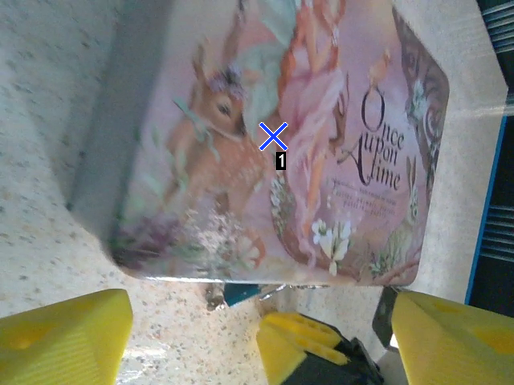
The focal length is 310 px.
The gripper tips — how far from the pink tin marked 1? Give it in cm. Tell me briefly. The gap is 7.5 centimeters.
